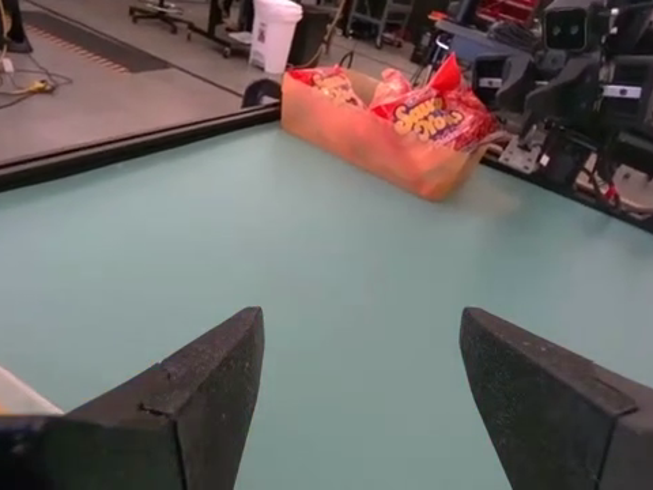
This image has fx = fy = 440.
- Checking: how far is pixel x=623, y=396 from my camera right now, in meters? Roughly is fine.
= 0.06
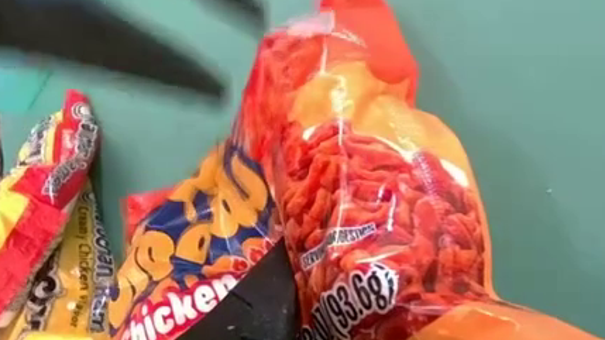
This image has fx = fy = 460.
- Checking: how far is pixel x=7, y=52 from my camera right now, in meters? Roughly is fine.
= 0.10
